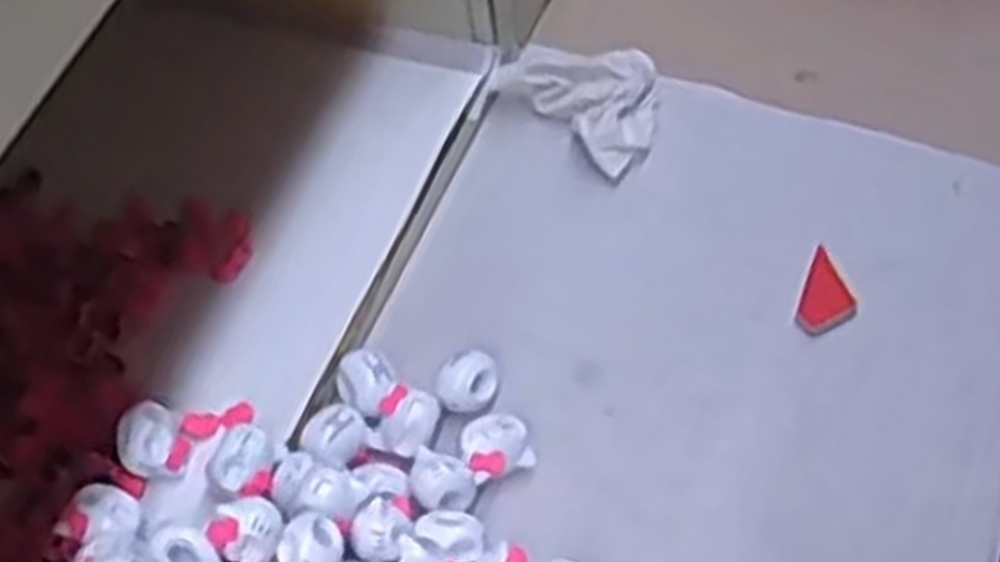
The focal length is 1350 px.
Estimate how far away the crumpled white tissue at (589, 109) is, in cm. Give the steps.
Endpoints: (520, 51), (650, 151)
Physical size ≈ 6.9 cm
Size in pixels = √((650 − 520)² + (151 − 51)²) = 164 px
Depth = focal length × physical size / size in pixels = 1350 × 6.9 / 164 = 56.8 cm
